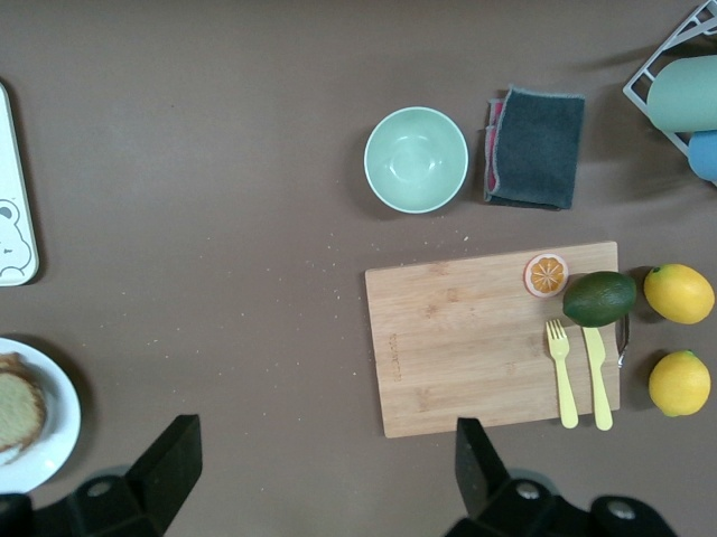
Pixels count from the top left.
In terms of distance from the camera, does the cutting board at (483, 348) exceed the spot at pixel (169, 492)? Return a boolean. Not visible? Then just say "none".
true
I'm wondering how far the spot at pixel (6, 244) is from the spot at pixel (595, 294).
Roughly 75 centimeters.
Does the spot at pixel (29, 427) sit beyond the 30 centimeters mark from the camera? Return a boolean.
true
